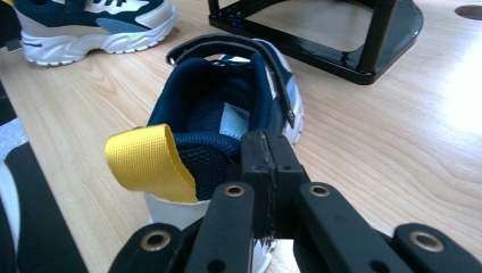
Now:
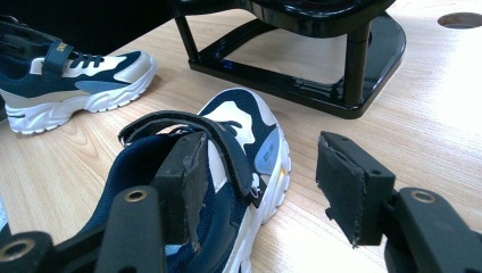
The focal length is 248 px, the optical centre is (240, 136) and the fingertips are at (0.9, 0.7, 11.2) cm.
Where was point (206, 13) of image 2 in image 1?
out of view
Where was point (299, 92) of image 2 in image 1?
[316, 55]
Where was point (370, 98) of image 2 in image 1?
[382, 68]
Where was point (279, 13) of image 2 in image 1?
out of view
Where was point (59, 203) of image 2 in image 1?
[79, 128]
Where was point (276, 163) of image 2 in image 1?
[296, 105]
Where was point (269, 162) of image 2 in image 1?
[293, 99]
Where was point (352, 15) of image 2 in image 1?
out of view
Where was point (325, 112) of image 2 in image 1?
[339, 76]
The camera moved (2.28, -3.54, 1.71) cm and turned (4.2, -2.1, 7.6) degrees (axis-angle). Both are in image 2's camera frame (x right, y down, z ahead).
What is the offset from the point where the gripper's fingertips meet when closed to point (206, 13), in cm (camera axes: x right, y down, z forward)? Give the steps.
Match in image 1: out of view, so can't triangulate
Depth by eye ≈ 27.9 cm
Right of the camera = (x - centre x) * depth / focal length = (206 - 240) * 27.9 / 248 = -3.8 cm
Down from the camera = (y - centre y) * depth / focal length = (13 - 136) * 27.9 / 248 = -13.8 cm
From the fingertips = (right, down, depth) - fingertips = (-3.8, -13.8, 27.9) - (0.9, 0.7, 11.2) = (-4.7, -14.5, 16.7) cm
Is that point where the fingertips would close? no
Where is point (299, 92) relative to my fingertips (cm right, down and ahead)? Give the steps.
Match in image 1: (316, 55)
Lens distortion: small
Corrected for the turn = (316, 55) rotated by (-4.2, 2.1, -7.6) degrees = (314, 64)
Shift in y = 64 - 92 = -28 px
Pixels from centre = 64 - 136 = -72 px
Depth = (focal length * move down - pixels from centre * move ahead) / shift = (248 * (-3.54) - (-72) * 1.71) / (-28) = (-877.92 - (-123.12)) / (-28) = -754.8 / (-28) = 27.0 cm
Right of the camera = (x - centre x) * depth / focal length = (299 - 240) * 27.0 / 248 = 6.4 cm
Down from the camera = (y - centre y) * depth / focal length = (92 - 136) * 27.0 / 248 = -4.8 cm
From the fingertips = (right, down, depth) - fingertips = (6.4, -4.8, 27.0) - (0.9, 0.7, 11.2) = (5.5, -5.5, 15.8) cm
Is that point where the fingertips would close? no
